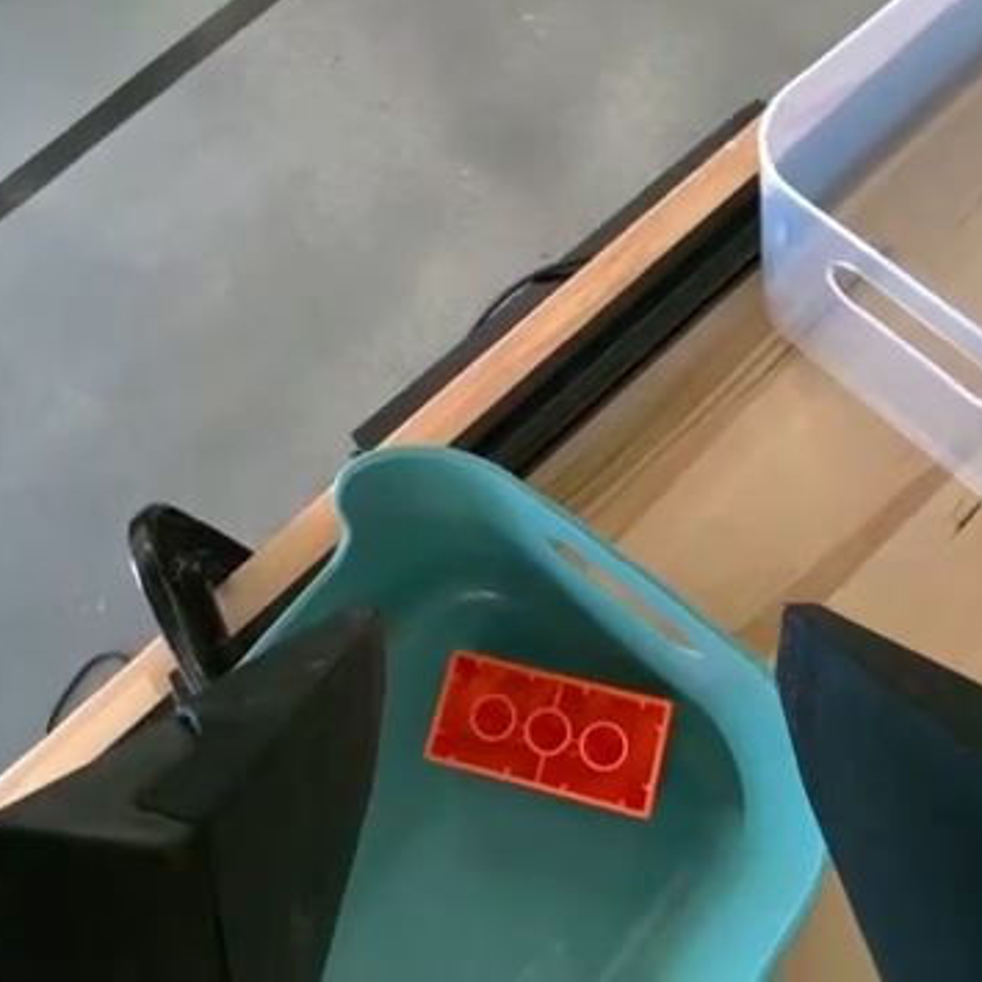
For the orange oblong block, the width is 3.2 cm.
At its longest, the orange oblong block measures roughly 6.5 cm.
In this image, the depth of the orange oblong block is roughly 25.5 cm.
